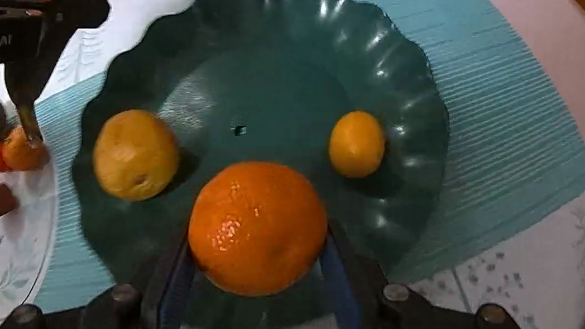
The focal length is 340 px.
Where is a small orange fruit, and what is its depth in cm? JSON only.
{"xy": [258, 223], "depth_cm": 9.9}
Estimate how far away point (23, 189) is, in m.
0.25
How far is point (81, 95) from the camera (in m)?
0.28
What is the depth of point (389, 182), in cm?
17.1
